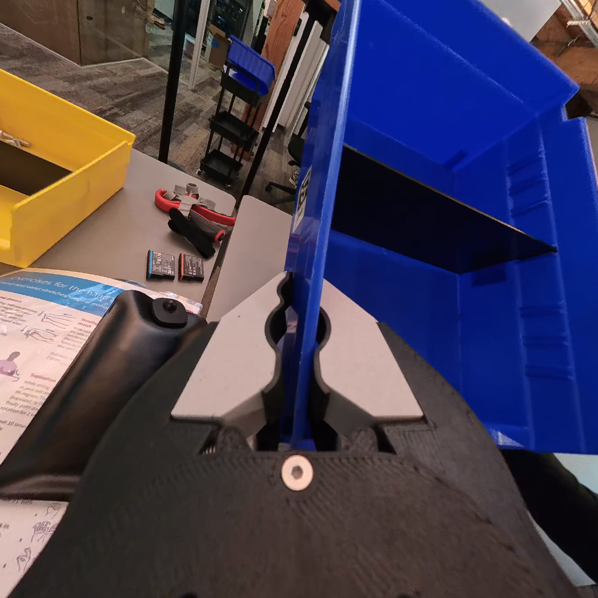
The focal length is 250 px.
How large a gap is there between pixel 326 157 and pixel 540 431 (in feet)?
0.762

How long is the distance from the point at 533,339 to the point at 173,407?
0.249 meters

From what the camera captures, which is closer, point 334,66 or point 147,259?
point 334,66

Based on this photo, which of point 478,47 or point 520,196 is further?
point 520,196

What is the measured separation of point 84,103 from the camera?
1.834 meters

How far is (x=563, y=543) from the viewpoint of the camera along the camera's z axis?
28.5cm

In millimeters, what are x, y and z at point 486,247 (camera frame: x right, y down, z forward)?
(152, -42, 204)

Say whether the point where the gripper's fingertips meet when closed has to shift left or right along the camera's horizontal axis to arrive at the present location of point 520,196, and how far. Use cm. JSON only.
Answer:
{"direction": "right", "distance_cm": 19.4}

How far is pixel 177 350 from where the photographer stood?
0.303 metres

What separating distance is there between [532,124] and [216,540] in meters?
0.348

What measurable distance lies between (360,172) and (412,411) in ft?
0.441

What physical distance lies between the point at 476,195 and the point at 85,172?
0.487 m

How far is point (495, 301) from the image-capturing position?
0.222 metres

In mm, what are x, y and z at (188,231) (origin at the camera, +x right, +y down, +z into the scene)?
(-205, -126, 467)

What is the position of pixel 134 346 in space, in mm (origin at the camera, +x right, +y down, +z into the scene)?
(-181, 53, 277)

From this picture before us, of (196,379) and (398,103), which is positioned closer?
(196,379)

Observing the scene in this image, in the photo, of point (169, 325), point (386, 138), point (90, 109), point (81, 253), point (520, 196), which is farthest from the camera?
point (90, 109)

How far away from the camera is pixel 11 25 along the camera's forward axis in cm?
195.6

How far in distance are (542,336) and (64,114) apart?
71.1 cm

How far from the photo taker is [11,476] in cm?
18.8

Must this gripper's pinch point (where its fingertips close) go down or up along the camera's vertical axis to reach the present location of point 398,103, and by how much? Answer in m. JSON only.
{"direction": "up", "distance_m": 0.164}

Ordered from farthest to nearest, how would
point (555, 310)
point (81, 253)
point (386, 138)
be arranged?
point (81, 253)
point (386, 138)
point (555, 310)

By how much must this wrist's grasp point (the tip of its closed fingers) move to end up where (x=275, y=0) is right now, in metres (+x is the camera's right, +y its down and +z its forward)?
(-0.180, -2.233, 1.738)

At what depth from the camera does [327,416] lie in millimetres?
72

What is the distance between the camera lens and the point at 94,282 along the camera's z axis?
1.049 ft

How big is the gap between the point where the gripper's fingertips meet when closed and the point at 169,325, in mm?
231

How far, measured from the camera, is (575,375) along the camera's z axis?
6.68 inches
